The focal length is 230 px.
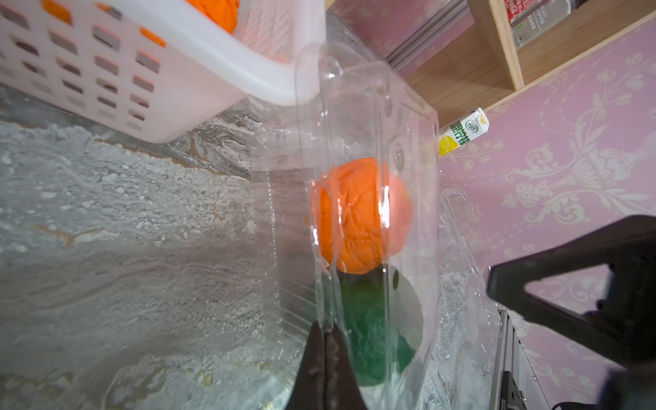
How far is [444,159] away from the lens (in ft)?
2.182

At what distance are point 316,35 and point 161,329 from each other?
0.152m

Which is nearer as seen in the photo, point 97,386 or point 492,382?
point 97,386

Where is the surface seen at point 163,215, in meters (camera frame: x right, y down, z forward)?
(-0.092, 0.008, 0.131)

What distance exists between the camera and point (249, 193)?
0.177 metres

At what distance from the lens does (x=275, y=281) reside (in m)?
0.165

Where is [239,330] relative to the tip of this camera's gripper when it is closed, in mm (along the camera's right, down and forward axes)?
(-51, 22, 42)

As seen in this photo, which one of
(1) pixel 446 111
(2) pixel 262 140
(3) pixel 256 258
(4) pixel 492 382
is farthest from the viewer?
(1) pixel 446 111

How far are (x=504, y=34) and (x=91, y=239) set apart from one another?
0.506 meters

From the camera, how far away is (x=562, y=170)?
1.699 ft

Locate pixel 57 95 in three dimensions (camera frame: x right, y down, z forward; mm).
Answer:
(-121, -45, 104)

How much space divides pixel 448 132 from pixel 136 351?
0.525 m

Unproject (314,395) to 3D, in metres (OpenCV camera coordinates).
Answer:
(-0.003, 0.048, 0.061)

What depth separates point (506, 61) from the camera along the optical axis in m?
0.384

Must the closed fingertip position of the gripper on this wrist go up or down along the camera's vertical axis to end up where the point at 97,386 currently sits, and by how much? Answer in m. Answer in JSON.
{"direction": "down", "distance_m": 0.020}

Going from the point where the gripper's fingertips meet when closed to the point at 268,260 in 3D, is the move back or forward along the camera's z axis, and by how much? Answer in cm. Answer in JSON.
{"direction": "forward", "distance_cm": 7.2}

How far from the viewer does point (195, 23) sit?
67mm

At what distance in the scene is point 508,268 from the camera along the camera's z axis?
0.354 feet

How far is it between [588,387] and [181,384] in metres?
0.847

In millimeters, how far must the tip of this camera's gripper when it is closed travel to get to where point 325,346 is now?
18

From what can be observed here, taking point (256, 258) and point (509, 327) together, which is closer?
point (256, 258)

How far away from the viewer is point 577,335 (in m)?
0.110

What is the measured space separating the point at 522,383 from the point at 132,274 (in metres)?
0.696

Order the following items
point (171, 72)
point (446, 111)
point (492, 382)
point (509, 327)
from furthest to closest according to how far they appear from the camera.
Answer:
point (509, 327)
point (446, 111)
point (492, 382)
point (171, 72)

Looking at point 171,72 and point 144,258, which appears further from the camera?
point 144,258

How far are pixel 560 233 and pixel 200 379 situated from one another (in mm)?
732

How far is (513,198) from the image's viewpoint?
0.577 metres
